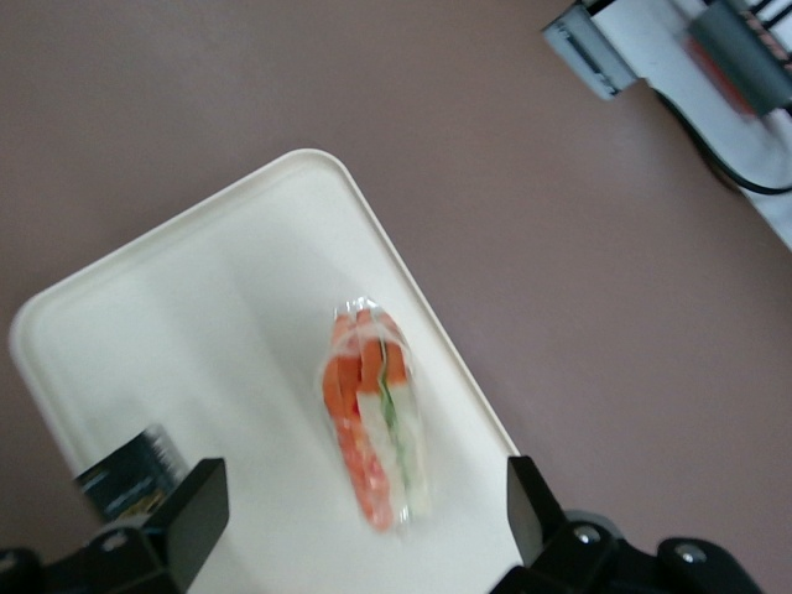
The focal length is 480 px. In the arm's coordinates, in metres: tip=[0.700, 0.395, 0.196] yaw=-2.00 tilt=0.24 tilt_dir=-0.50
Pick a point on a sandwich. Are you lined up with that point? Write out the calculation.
Sandwich: pixel (371, 426)
Where the gripper would land: (381, 417)
Error right in the picture ~ -0.006 m
Error up in the picture ~ -0.005 m
Picture right, in the arm's axes = (cos(yaw), sin(yaw)) = (cos(-2.00), sin(-2.00)) = (-0.416, -0.909)
Picture up, in the arm's axes = (-sin(yaw), cos(yaw)) = (0.909, -0.416)
Move = error right * picture right + error up * picture up = -0.006 * (-0.416, -0.909) + (-0.005) * (0.909, -0.416) = (-0.002, 0.008) m
Goal = tip + move = (0.700, 0.395) + (-0.002, 0.008) = (0.698, 0.403) m
Distance to move = sqrt((-0.002)**2 + 0.008**2) = 0.008 m
Lined up (within 0.02 m)? 0.008 < 0.02, so yes
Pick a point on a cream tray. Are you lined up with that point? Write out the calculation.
Cream tray: pixel (223, 323)
Where the gripper would land: (381, 417)
Error right in the picture ~ -0.118 m
Error up in the picture ~ 0.057 m
Picture right, in the arm's axes = (cos(yaw), sin(yaw)) = (cos(-2.00), sin(-2.00)) = (-0.416, -0.909)
Picture up, in the arm's axes = (-sin(yaw), cos(yaw)) = (0.909, -0.416)
Move = error right * picture right + error up * picture up = -0.118 * (-0.416, -0.909) + 0.057 * (0.909, -0.416) = (0.101, 0.084) m
Goal = tip + move = (0.700, 0.395) + (0.101, 0.084) = (0.801, 0.479) m
Distance to move = sqrt(0.101**2 + 0.084**2) = 0.131 m
Lined up (within 0.02 m)? 0.131 >= 0.02, so no
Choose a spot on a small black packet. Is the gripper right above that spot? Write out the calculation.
Small black packet: pixel (130, 477)
Where the gripper would land: (381, 417)
Error right in the picture ~ -0.166 m
Error up in the picture ~ -0.043 m
Picture right, in the arm's axes = (cos(yaw), sin(yaw)) = (cos(-2.00), sin(-2.00)) = (-0.416, -0.909)
Picture up, in the arm's axes = (-sin(yaw), cos(yaw)) = (0.909, -0.416)
Move = error right * picture right + error up * picture up = -0.166 * (-0.416, -0.909) + (-0.043) * (0.909, -0.416) = (0.030, 0.169) m
Goal = tip + move = (0.700, 0.395) + (0.030, 0.169) = (0.730, 0.564) m
Distance to move = sqrt(0.030**2 + 0.169**2) = 0.172 m
Lined up (within 0.02 m)? 0.172 >= 0.02, so no
